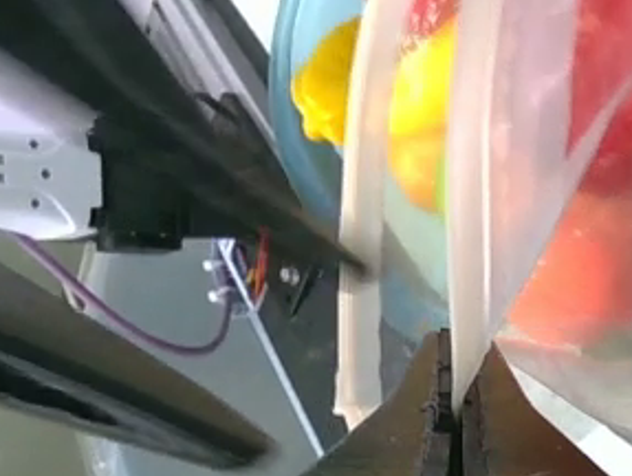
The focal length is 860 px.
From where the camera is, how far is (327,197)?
0.459m

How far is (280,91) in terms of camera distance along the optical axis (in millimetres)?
487

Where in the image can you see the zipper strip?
[492, 3]

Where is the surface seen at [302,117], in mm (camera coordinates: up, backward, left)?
(65, -475, 6)

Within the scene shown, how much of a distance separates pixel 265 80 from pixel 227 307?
7.34 inches

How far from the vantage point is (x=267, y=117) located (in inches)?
27.03

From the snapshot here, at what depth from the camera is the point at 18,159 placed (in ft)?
1.760

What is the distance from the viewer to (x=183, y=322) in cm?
80.8

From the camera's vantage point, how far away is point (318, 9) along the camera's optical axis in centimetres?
47.3

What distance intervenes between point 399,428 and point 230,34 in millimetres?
691

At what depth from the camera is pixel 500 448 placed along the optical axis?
0.091 m

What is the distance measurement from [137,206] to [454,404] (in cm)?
50.0

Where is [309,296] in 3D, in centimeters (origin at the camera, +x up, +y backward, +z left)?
(-4.0, -61.4, 0.3)

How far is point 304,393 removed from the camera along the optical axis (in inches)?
24.40
